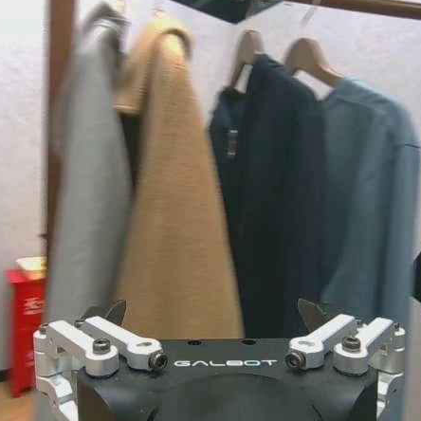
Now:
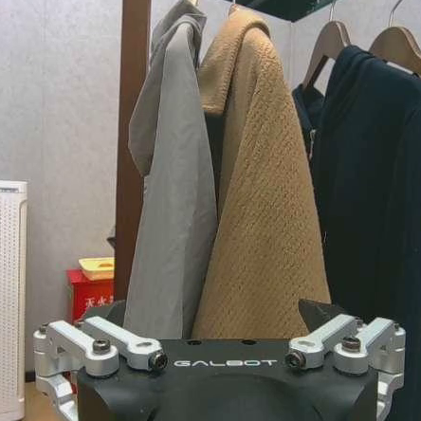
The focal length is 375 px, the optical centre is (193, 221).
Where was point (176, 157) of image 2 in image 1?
[87, 155]
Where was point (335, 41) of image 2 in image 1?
[249, 48]
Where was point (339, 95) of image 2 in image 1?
[251, 99]
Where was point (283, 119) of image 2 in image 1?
[188, 121]
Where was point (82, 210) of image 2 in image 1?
[21, 208]
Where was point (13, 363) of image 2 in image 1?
out of view
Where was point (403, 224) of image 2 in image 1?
[300, 215]
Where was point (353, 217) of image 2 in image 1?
[263, 210]
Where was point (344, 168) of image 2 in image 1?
[255, 165]
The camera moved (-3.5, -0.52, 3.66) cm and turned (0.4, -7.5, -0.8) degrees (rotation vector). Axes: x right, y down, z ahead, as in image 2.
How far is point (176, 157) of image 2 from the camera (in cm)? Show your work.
In image 1: (87, 155)
Lens distortion: small
With the camera's turn undone = (87, 155) rotated by (-0.4, 7.5, 0.8) degrees = (139, 158)
Shift in x = 139 - 176 = -37 px
Pixels from centre = 139 - 193 = -54 px
Depth = (focal length × move right - pixels from centre × move ahead) / shift = (375 × (-3.5) - (-54) × 3.66) / (-37) = (-1312.5 - (-197.64)) / (-37) = -1114.86 / (-37) = 30.1 cm
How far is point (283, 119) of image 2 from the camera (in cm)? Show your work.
In image 1: (188, 121)
Lens distortion: small
With the camera's turn undone = (188, 121) rotated by (-0.4, 7.5, 0.8) degrees = (239, 123)
Shift in x = 239 - 283 = -44 px
Pixels from centre = 239 - 193 = 46 px
Depth = (focal length × move right - pixels from centre × move ahead) / shift = (375 × (-3.5) - 46 × 3.66) / (-44) = (-1312.5 - 168.36) / (-44) = -1480.86 / (-44) = 33.7 cm
